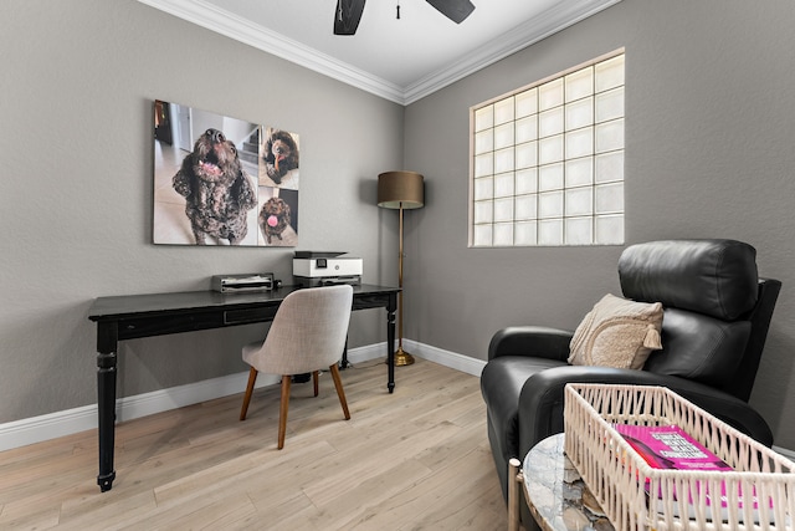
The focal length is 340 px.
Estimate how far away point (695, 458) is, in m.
0.725
